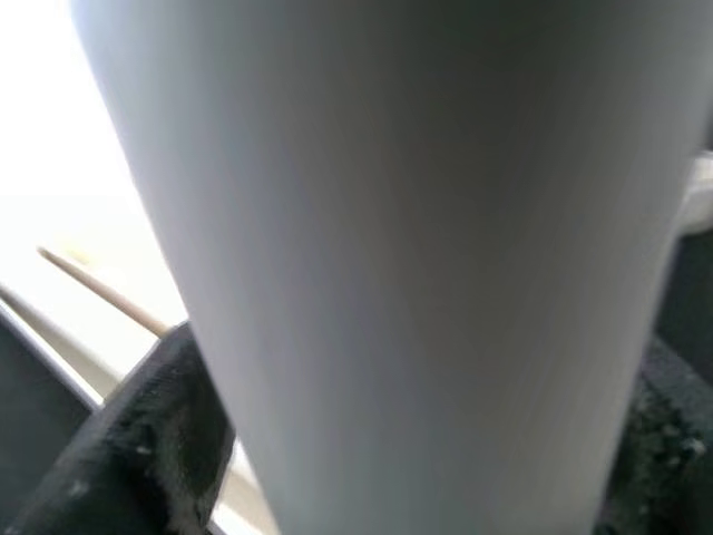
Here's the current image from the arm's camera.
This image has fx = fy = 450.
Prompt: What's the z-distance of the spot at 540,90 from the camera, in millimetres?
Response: about 40 mm

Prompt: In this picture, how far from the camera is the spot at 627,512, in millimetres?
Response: about 63 mm

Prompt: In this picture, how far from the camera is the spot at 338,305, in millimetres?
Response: about 51 mm

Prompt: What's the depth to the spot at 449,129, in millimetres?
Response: about 41 mm

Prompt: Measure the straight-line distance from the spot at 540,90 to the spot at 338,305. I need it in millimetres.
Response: about 30 mm

